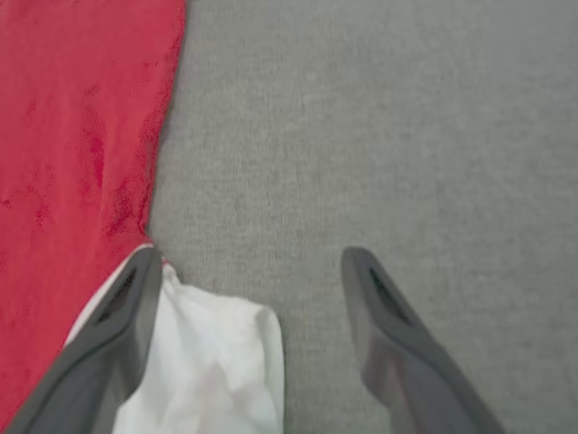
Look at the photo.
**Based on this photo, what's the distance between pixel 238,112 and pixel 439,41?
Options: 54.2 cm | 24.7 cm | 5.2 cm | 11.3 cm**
11.3 cm

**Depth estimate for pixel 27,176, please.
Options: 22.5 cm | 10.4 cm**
22.5 cm

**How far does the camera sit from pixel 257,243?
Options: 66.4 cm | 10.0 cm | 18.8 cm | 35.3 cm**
18.8 cm

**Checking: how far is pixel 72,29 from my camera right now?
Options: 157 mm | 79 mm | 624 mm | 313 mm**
313 mm

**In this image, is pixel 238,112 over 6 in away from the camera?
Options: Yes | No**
Yes

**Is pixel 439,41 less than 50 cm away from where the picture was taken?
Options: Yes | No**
Yes

